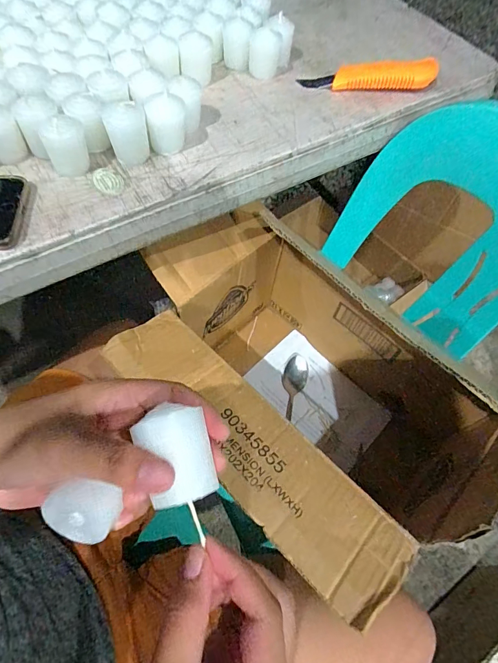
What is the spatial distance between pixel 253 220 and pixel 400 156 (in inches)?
7.83

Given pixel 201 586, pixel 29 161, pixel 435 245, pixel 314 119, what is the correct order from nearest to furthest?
1. pixel 201 586
2. pixel 29 161
3. pixel 314 119
4. pixel 435 245

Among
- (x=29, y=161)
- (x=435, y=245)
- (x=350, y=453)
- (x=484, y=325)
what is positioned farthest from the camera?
(x=435, y=245)

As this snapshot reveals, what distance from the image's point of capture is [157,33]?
16.97 inches

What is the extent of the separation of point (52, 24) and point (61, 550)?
54.1cm

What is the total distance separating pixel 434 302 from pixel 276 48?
1.286 feet

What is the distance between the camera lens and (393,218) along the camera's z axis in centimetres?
115.0

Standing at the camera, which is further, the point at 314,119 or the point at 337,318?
the point at 337,318

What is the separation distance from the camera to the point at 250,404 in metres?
0.392

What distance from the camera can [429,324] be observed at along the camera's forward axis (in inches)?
22.80

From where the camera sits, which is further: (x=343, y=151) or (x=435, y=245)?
(x=435, y=245)

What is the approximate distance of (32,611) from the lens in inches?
10.55

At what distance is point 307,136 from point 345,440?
16.49 inches

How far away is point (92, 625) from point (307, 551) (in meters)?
0.186

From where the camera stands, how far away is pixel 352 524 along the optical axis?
1.111ft

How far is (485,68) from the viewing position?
1.741 ft

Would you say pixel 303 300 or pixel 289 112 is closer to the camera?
pixel 289 112

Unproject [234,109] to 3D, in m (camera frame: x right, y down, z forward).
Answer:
(-0.016, -0.254, 0.443)

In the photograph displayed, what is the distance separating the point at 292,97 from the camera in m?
0.468

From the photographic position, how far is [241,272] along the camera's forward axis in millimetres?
524

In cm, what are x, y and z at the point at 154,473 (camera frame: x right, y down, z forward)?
(-4.3, 6.4, 17.0)

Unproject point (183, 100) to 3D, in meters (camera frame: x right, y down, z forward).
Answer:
(-0.064, -0.223, 0.375)

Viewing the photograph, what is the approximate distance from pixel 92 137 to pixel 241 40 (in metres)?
0.242
